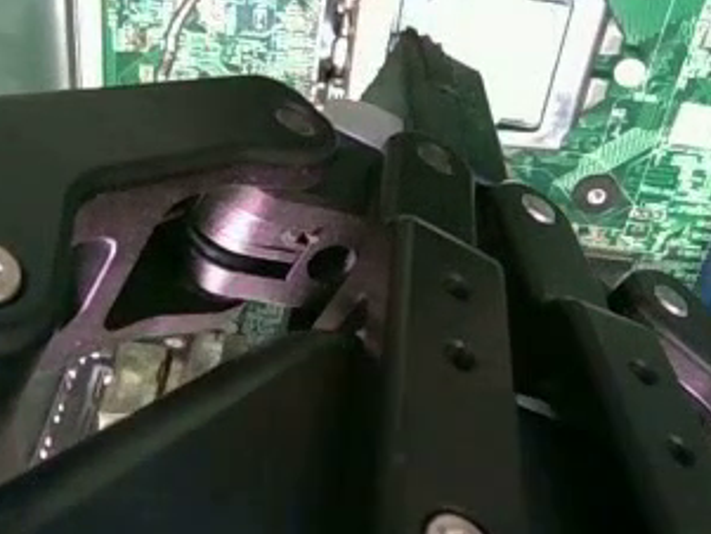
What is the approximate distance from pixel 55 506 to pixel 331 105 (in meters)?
0.086

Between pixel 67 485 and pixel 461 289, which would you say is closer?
pixel 67 485

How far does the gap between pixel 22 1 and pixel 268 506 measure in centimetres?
14.6

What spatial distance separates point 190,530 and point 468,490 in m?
0.021

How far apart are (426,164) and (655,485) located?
0.053m

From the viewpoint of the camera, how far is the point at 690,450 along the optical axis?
9.0cm

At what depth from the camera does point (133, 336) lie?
10.9 centimetres

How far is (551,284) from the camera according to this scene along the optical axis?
11.4cm

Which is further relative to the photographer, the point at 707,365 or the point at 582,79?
the point at 582,79

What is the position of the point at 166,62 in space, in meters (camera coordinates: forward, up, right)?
(0.217, 0.048, -0.044)

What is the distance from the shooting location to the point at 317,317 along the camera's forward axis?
117 millimetres

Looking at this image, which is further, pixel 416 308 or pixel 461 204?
pixel 461 204

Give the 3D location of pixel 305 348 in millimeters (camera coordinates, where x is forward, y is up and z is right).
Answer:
(90, -7, -5)

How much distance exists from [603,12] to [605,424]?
13.4 cm

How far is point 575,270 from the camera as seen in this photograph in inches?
4.74

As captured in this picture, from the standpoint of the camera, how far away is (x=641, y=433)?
0.089m

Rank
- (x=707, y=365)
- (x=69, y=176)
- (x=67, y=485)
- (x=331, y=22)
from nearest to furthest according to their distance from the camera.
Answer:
(x=67, y=485) → (x=69, y=176) → (x=707, y=365) → (x=331, y=22)

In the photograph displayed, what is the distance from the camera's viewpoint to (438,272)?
3.80 inches

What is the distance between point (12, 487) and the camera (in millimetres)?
65

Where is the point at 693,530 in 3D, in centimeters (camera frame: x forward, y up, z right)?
(8.0, -2.2, 2.8)

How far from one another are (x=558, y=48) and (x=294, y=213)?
11.4 centimetres

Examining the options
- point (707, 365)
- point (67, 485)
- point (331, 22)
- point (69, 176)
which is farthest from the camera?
point (331, 22)

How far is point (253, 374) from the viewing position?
0.084 metres
